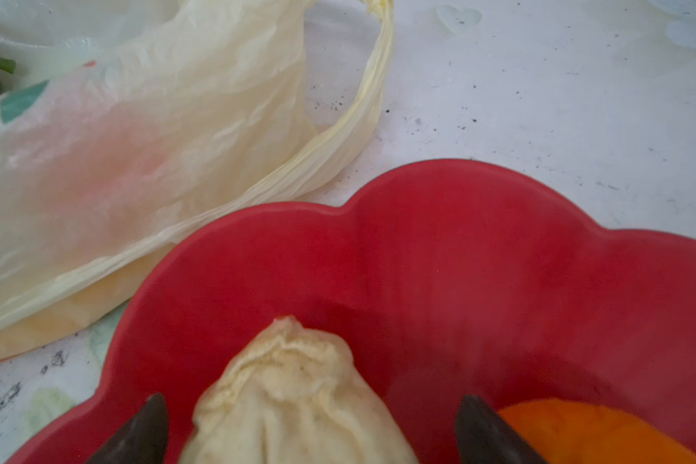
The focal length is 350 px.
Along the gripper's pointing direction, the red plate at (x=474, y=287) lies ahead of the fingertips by 1.9 in.
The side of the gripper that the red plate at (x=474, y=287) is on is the right.
